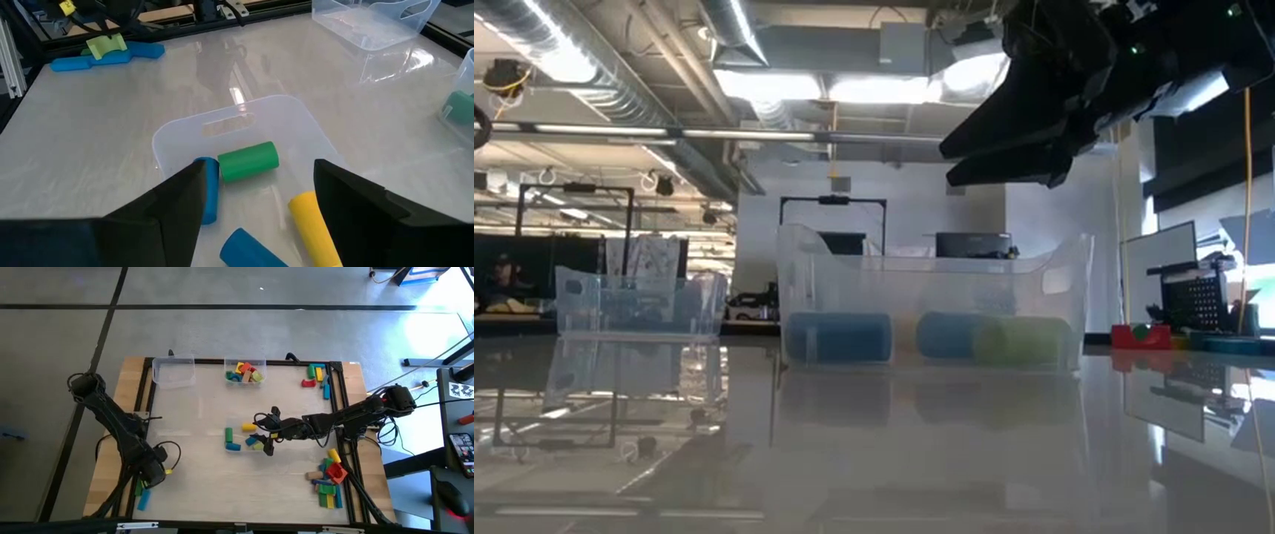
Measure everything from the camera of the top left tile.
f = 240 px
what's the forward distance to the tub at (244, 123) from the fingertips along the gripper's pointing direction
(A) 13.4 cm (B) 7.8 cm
A

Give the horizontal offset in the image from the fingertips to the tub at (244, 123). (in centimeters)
0.3 cm left.

